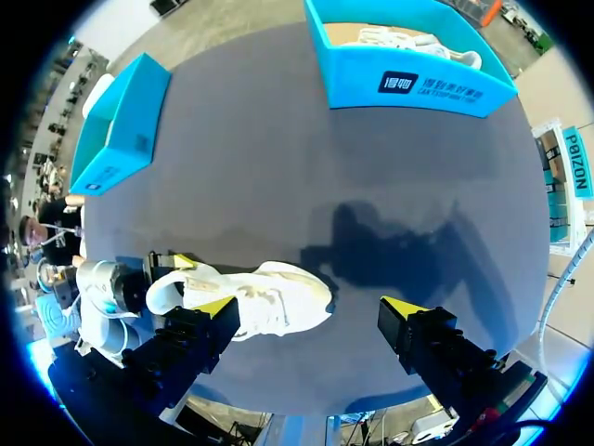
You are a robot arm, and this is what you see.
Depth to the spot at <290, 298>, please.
23.2 cm
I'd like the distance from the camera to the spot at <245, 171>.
30.4 cm
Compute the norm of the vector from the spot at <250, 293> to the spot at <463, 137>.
45.9 cm
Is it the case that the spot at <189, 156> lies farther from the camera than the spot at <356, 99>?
Yes
